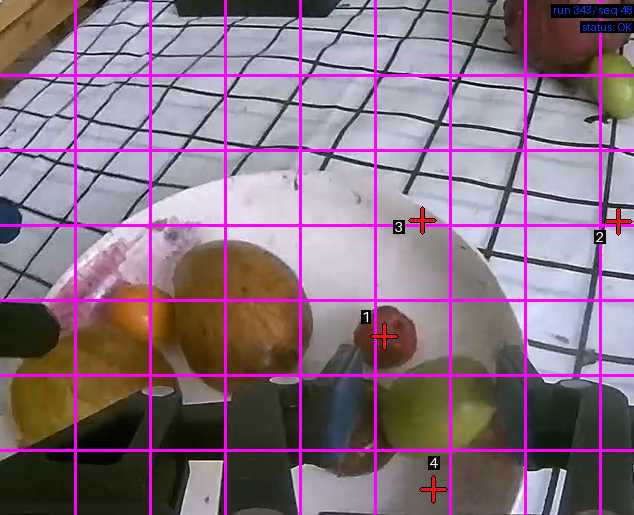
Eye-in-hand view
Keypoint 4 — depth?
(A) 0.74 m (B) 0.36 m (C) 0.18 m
C
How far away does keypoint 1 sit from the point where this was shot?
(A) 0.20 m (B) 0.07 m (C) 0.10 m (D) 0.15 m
A
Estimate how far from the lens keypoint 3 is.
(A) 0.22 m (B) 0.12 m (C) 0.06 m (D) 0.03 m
A
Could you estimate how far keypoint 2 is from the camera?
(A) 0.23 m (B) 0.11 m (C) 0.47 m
A
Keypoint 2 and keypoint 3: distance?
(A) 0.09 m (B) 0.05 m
A
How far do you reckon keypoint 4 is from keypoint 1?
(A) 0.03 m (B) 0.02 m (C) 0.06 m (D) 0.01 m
C
